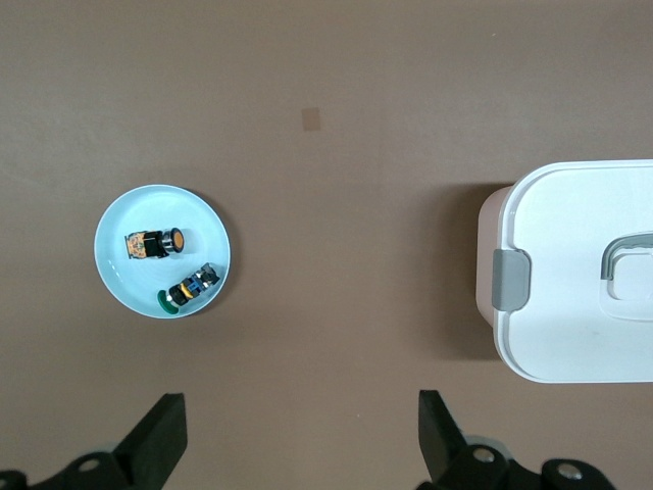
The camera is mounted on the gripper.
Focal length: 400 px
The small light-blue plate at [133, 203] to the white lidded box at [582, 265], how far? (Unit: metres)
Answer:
0.554 metres
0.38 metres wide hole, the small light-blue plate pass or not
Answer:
yes
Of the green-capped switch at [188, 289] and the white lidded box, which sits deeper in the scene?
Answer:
the green-capped switch
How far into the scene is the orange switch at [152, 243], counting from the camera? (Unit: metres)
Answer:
0.520 metres
